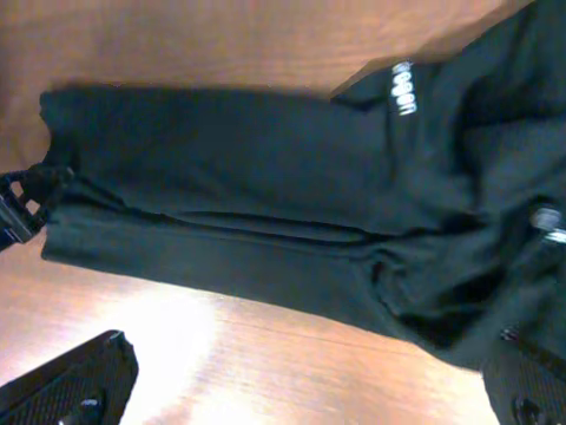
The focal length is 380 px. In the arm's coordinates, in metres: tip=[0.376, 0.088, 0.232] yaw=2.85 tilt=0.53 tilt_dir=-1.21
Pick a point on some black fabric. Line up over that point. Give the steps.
Black fabric: at (341, 208)
Where the gripper would land: (403, 252)
Gap right in the picture: about -0.053 m
Gap up in the picture: about 0.034 m
Picture right, in the arm's axes = (cos(yaw), sin(yaw)) = (cos(2.85), sin(2.85)) = (-0.958, 0.287)
Picture up, in the arm's axes = (-sin(yaw), cos(yaw)) = (-0.287, -0.958)
Move = gap right * picture right + gap up * picture up = -0.053 * (-0.958, 0.287) + 0.034 * (-0.287, -0.958) = (0.041, -0.048) m
Target = tip + move = (0.376, 0.088) + (0.041, -0.048) = (0.417, 0.040) m
Distance to move = sqrt(0.041^2 + (-0.048)^2) = 0.063 m
Lined up before moving (within 0.02 m)? 0.063 >= 0.02, so no
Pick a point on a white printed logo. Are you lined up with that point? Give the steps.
White printed logo: at (401, 92)
Where the gripper would land: (403, 252)
Gap right in the picture: about -0.001 m
Gap up in the picture: about 0.122 m
Picture right, in the arm's axes = (cos(yaw), sin(yaw)) = (cos(2.85), sin(2.85)) = (-0.958, 0.287)
Picture up, in the arm's axes = (-sin(yaw), cos(yaw)) = (-0.287, -0.958)
Move = gap right * picture right + gap up * picture up = -0.001 * (-0.958, 0.287) + 0.122 * (-0.287, -0.958) = (-0.034, -0.117) m
Target = tip + move = (0.376, 0.088) + (-0.034, -0.117) = (0.342, -0.029) m
Distance to move = sqrt((-0.034)^2 + (-0.117)^2) = 0.122 m
Lined up (within 0.02 m)? 0.122 >= 0.02, so no
